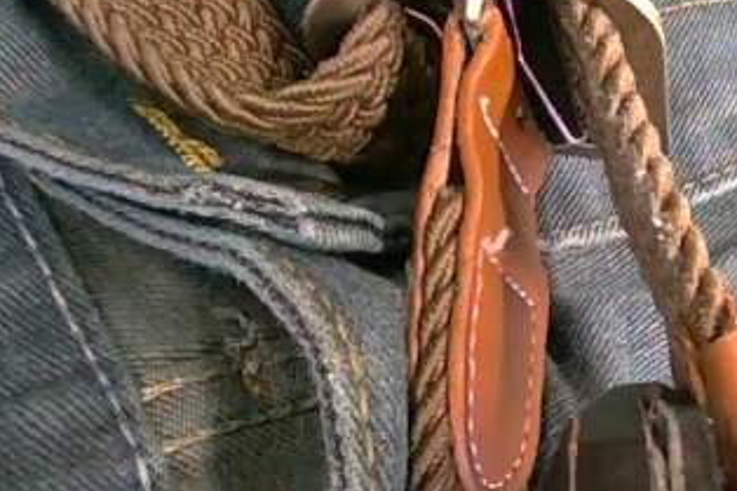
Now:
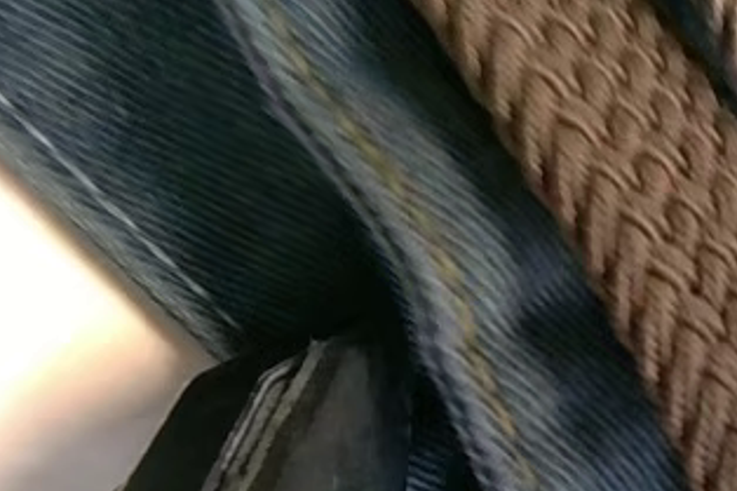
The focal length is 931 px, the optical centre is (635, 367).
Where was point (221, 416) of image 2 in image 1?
on the gripper
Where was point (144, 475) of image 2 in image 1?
on the gripper
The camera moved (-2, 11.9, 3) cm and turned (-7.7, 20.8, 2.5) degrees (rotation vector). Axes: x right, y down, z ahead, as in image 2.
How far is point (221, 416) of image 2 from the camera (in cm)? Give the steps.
Match in image 1: it moves with the camera, so can't triangulate
Depth by eye: about 6.9 cm
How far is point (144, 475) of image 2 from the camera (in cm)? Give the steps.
Match in image 1: it moves with the camera, so can't triangulate
Depth by eye: about 6.5 cm
